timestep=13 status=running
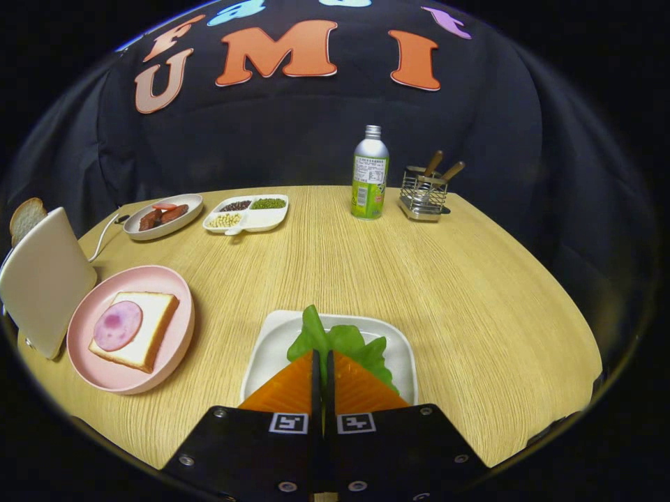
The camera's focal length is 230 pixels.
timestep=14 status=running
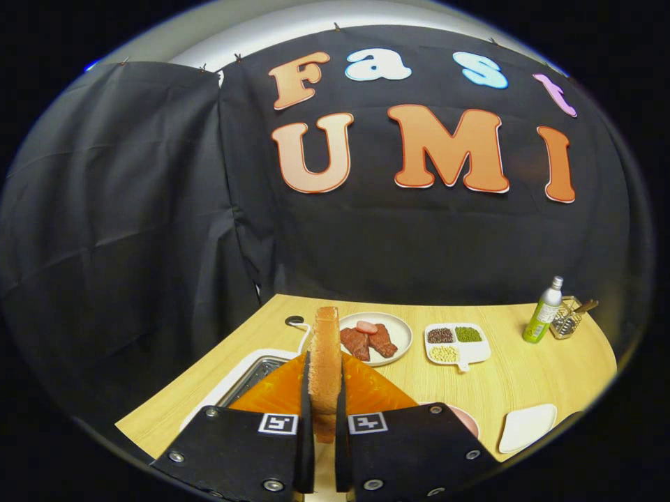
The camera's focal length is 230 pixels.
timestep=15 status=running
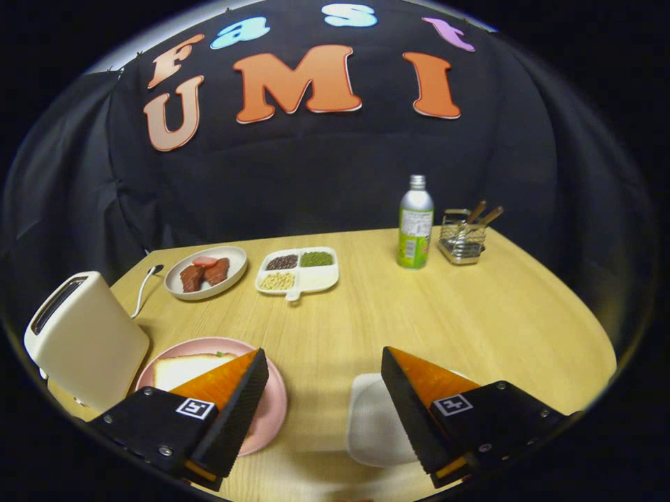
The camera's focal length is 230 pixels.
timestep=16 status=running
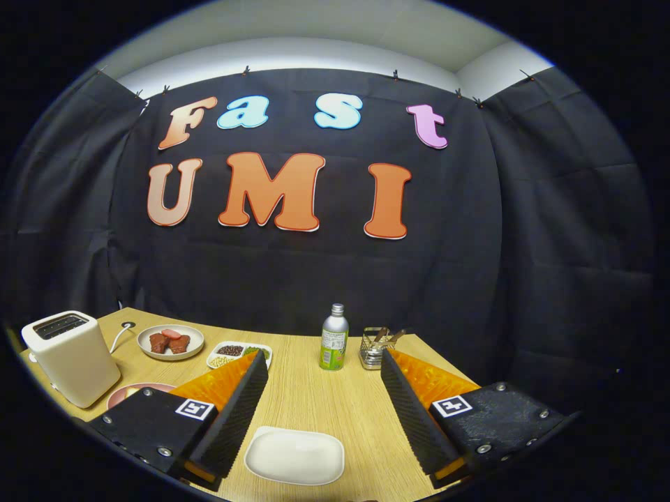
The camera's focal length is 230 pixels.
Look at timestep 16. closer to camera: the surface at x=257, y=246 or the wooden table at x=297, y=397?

The wooden table at x=297, y=397

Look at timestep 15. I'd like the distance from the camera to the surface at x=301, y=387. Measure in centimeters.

22.6 centimeters

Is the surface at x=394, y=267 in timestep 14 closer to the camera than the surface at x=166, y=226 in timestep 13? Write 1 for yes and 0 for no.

0

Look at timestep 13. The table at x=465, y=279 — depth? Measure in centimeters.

30.6 centimeters

